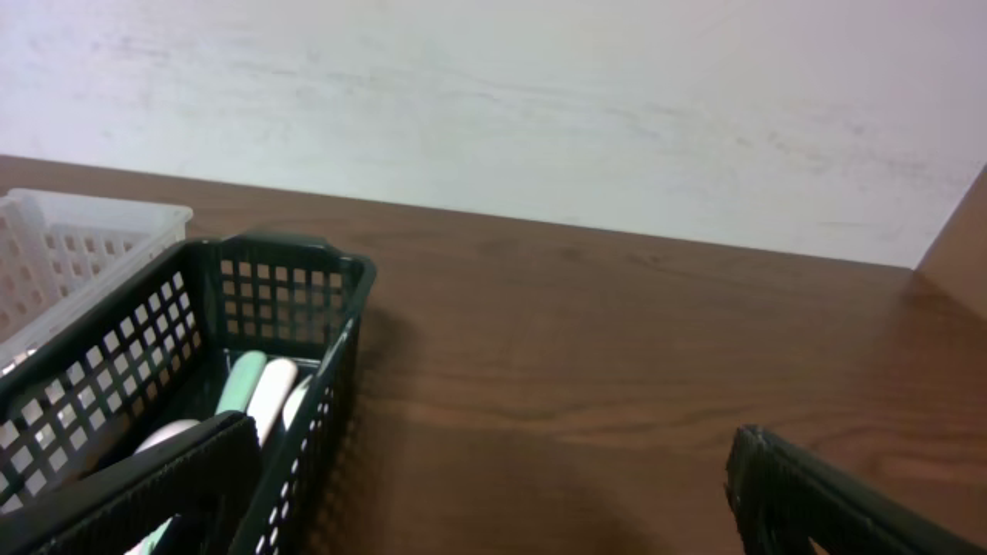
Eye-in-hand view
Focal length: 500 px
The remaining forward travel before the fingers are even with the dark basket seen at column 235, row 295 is 0.224 m.
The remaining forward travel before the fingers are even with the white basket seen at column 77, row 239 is 0.245 m.
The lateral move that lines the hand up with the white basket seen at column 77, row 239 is 0.284 m to the left.
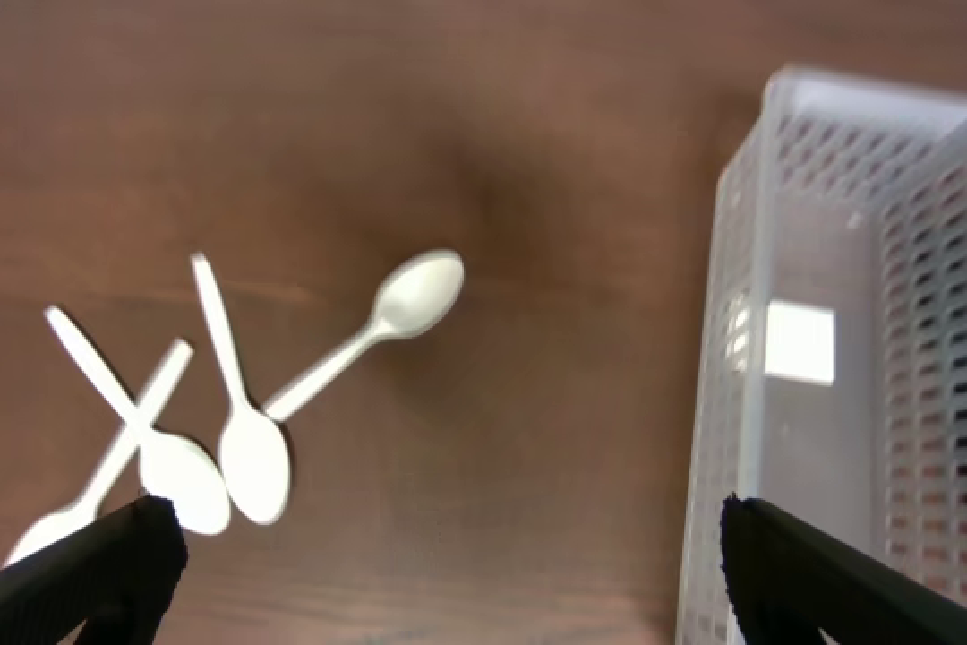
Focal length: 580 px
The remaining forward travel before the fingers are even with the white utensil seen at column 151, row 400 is 0.213 m.
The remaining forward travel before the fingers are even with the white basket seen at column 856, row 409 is 0.212 m.
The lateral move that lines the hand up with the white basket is 0.242 m to the right.
